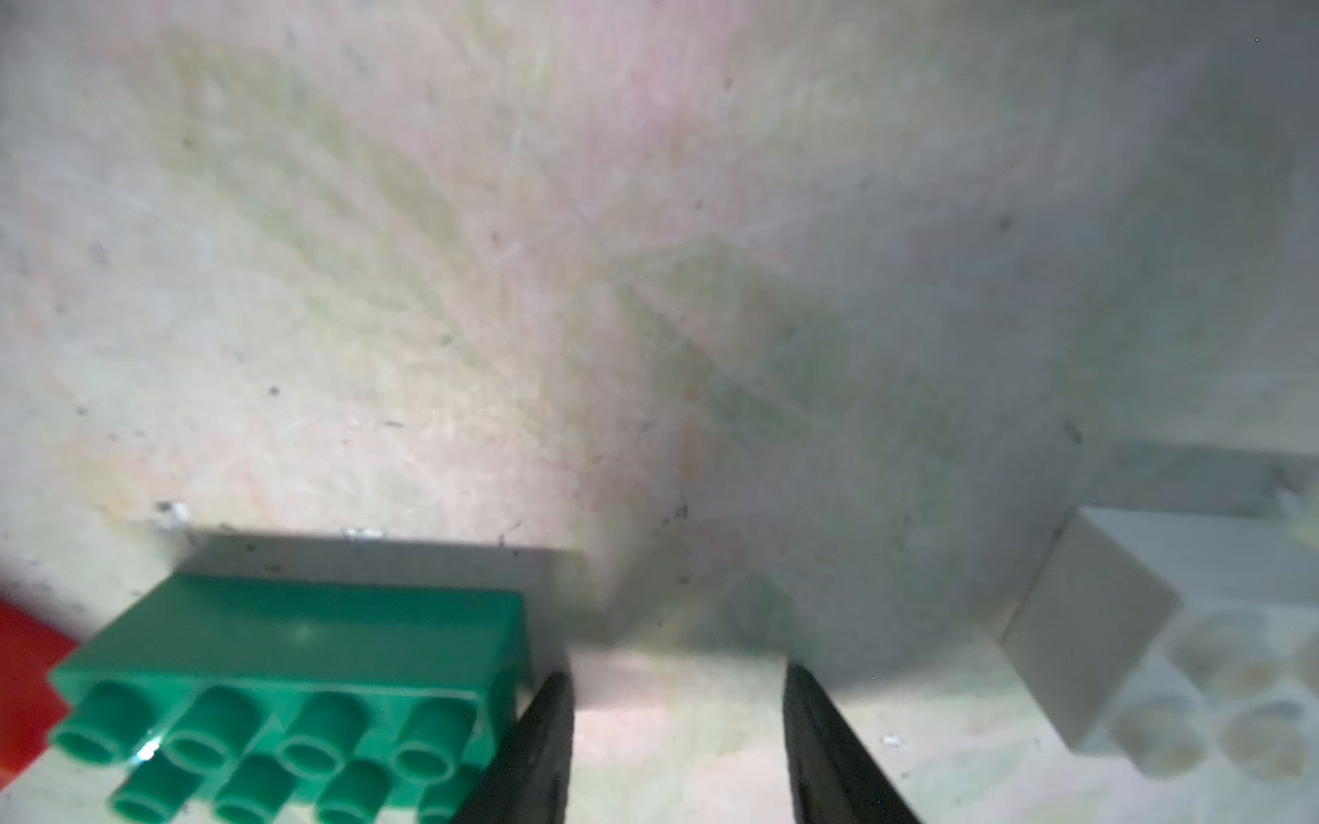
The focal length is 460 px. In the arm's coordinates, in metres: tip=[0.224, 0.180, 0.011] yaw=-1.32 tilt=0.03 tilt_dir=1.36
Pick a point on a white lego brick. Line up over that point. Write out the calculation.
White lego brick: pixel (1161, 639)
Where the gripper would land: (666, 685)
Gap right in the picture: about 0.065 m
Gap up in the picture: about 0.037 m
Picture right, in the arm's axes = (cos(yaw), sin(yaw)) = (cos(-1.32), sin(-1.32)) = (0.248, -0.969)
Picture up, in the arm's axes = (-sin(yaw), cos(yaw)) = (0.969, 0.248)
Move = gap right * picture right + gap up * picture up = 0.065 * (0.248, -0.969) + 0.037 * (0.969, 0.248) = (0.052, -0.054) m
Target = tip + move = (0.224, 0.180) + (0.052, -0.054) = (0.276, 0.126) m
Distance to move = sqrt(0.052^2 + (-0.054)^2) = 0.075 m
Lined up before moving (within 0.02 m)? 0.075 >= 0.02, so no
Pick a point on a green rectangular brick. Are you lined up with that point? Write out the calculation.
Green rectangular brick: pixel (332, 696)
Where the gripper would land: (666, 685)
Gap right in the picture: about -0.049 m
Gap up in the picture: about 0.023 m, ignoring height (the point only appears below the landing spot because of the viewpoint)
Picture right, in the arm's axes = (cos(yaw), sin(yaw)) = (cos(-1.32), sin(-1.32)) = (0.248, -0.969)
Picture up, in the arm's axes = (-sin(yaw), cos(yaw)) = (0.969, 0.248)
Move = gap right * picture right + gap up * picture up = -0.049 * (0.248, -0.969) + 0.023 * (0.969, 0.248) = (0.010, 0.053) m
Target = tip + move = (0.224, 0.180) + (0.010, 0.053) = (0.234, 0.233) m
Distance to move = sqrt(0.010^2 + 0.053^2) = 0.054 m
Lined up (within 0.02 m)? 0.054 >= 0.02, so no
